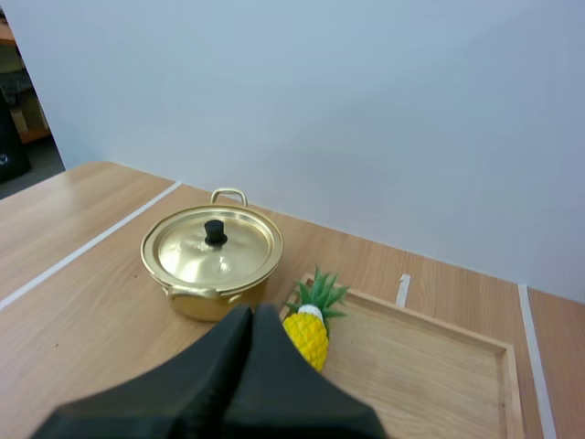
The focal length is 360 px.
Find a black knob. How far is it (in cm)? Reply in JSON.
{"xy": [216, 238], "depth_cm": 42.6}
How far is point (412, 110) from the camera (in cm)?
45.5
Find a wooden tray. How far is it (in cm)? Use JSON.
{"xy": [435, 379], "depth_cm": 37.8}
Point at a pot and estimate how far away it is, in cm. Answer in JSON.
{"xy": [212, 255], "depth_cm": 41.5}
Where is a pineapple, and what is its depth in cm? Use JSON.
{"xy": [305, 326], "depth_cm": 35.1}
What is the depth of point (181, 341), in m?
0.404
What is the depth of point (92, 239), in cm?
53.6
